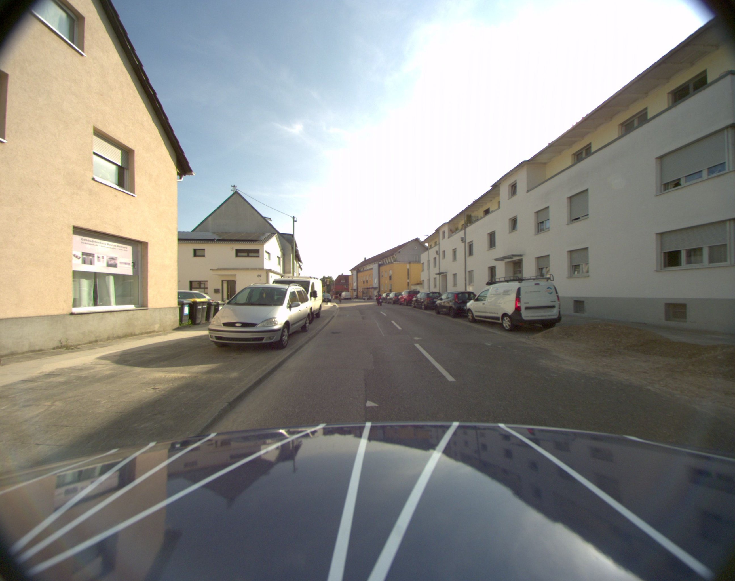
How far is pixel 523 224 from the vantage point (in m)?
16.6

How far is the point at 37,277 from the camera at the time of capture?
5.56m

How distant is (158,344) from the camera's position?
24.6ft

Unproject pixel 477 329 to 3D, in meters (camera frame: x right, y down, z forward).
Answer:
(4.44, 1.49, 10.56)

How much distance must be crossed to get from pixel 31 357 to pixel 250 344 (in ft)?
14.5

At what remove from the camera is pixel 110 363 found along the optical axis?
5.51 metres

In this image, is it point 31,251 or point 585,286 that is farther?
point 585,286

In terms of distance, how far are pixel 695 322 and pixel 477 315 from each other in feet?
21.3

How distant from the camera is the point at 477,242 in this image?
22.7 metres

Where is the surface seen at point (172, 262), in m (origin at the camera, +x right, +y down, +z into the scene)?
(-7.11, -1.10, 9.35)

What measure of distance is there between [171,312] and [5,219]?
4.68 metres

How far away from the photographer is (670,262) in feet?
29.8

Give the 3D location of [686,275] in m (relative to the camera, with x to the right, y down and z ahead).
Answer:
(10.44, -0.59, 8.49)

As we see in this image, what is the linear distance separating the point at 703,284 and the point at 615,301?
2818 mm

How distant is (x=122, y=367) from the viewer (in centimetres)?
523

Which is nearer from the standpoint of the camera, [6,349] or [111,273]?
[6,349]

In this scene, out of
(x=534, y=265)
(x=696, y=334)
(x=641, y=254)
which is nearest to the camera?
(x=696, y=334)

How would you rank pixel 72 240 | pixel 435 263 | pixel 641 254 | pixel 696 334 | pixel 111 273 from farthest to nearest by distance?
pixel 435 263 → pixel 641 254 → pixel 696 334 → pixel 111 273 → pixel 72 240

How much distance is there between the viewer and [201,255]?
21.1 m

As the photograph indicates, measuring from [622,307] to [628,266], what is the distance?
1.66 m

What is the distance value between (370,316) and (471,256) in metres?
12.9

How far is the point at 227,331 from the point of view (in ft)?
19.4

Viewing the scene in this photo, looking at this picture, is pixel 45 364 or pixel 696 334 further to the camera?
pixel 696 334
